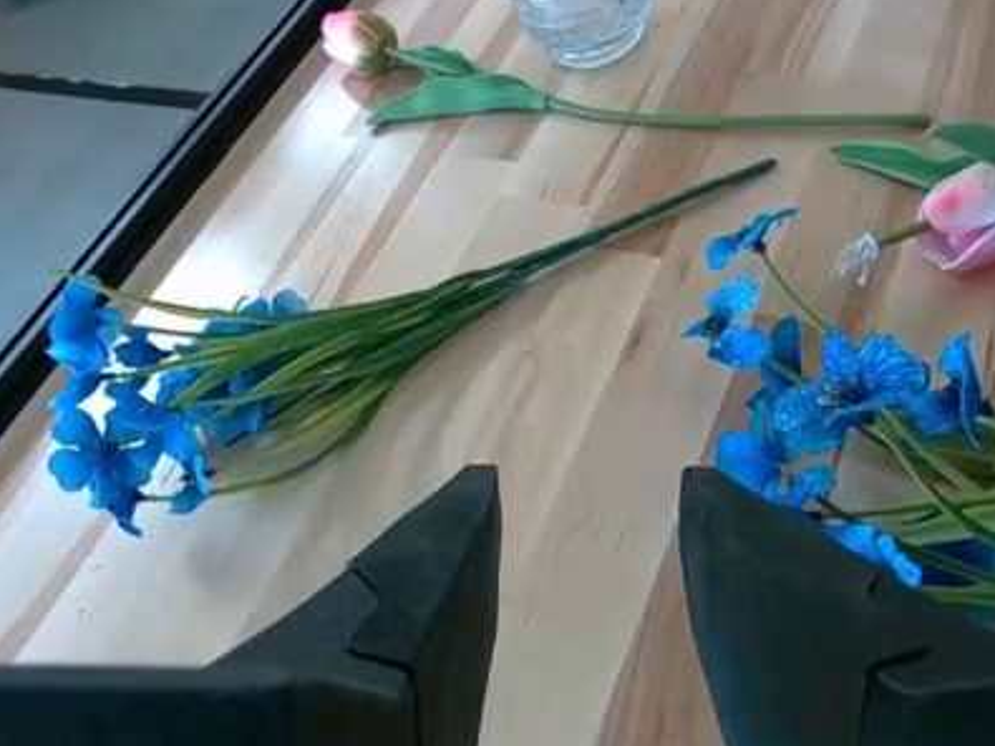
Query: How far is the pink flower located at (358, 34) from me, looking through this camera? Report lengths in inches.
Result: Close to 18 in.
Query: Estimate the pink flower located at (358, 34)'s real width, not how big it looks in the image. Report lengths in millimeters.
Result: Around 42 mm across.
